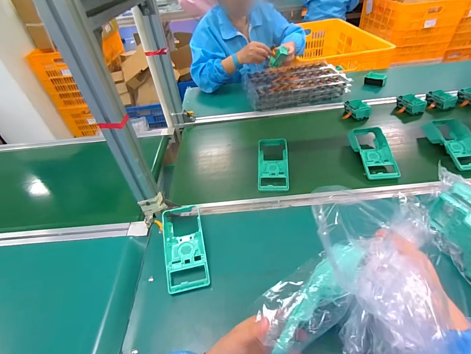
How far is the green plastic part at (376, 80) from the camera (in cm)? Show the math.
Endpoints: (364, 77), (386, 81)
Real span ≈ 9.2 cm
Span in the image = √((386 - 364)² + (81 - 77)²) = 22 px
Focal length ≈ 250 px
Distance from the camera = focal length × real span / span in the image = 250 × 9.2 / 22 = 104.5 cm
